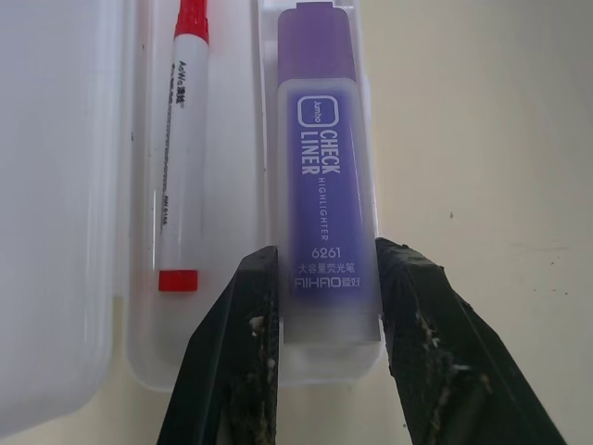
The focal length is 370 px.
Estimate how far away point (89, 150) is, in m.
0.132
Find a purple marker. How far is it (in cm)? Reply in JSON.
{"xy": [328, 257], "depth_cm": 8.6}
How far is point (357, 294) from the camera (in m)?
0.083
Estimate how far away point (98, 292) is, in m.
0.122
